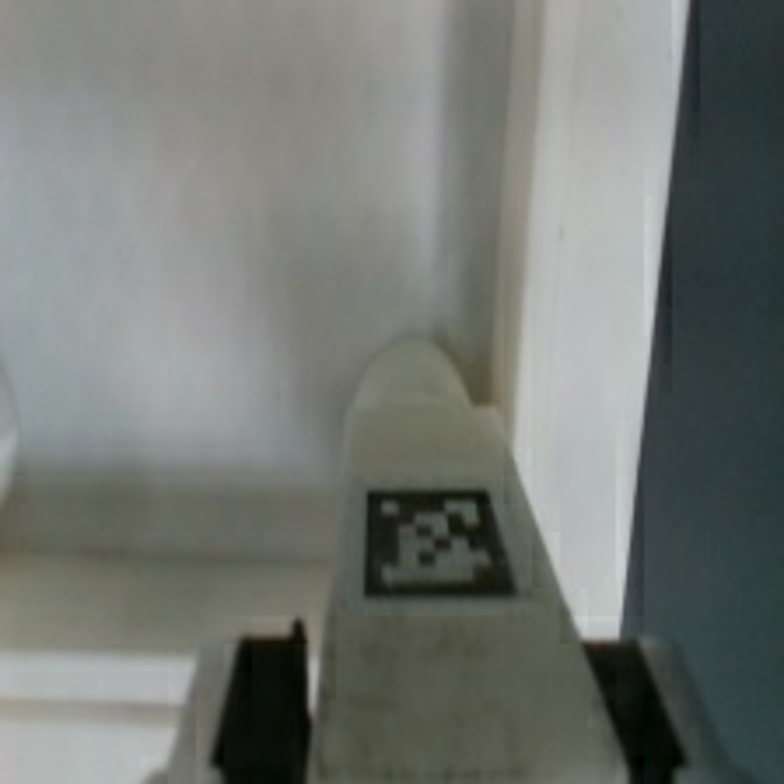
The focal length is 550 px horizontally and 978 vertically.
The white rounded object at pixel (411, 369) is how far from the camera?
The white rounded object at pixel (411, 369) sits about 4.8 inches away.
